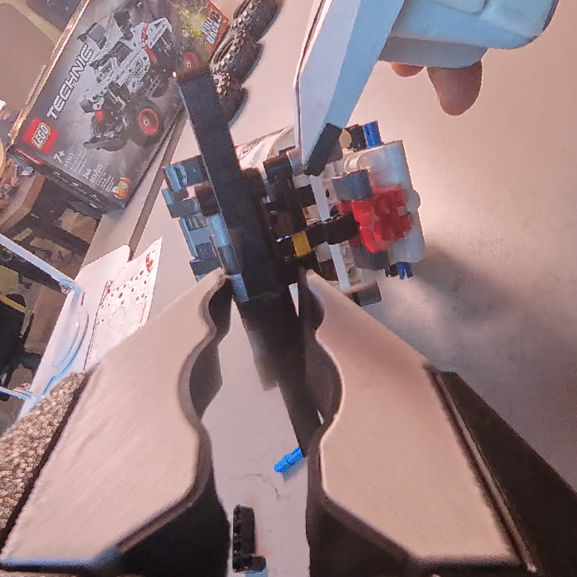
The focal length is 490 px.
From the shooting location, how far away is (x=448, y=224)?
0.24 m

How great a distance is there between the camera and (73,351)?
515 mm

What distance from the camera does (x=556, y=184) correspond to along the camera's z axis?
205 mm

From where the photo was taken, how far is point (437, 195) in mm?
249

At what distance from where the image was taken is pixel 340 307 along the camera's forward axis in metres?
0.12

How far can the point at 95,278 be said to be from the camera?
586 mm

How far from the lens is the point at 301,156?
148 millimetres

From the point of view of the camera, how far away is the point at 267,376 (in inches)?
5.26
